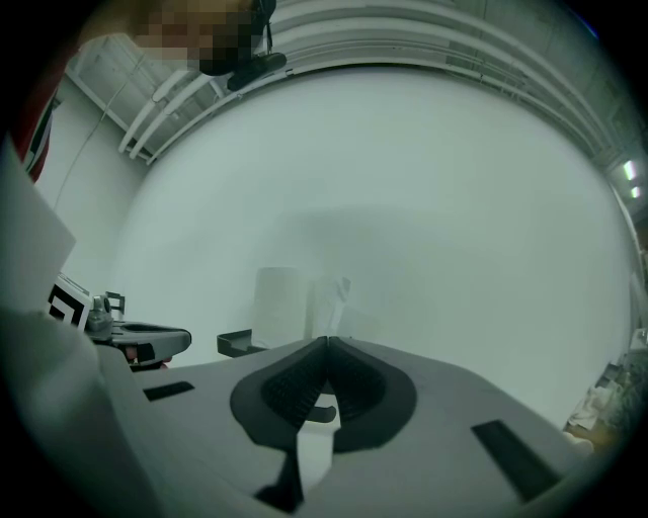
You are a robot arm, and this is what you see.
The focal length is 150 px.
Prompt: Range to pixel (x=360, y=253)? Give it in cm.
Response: 24.4

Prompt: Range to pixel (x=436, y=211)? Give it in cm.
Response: 23.6

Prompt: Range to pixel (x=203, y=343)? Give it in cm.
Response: 25.9

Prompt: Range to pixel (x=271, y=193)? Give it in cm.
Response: 32.0

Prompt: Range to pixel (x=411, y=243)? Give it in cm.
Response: 23.2

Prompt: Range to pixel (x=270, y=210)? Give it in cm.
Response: 30.5

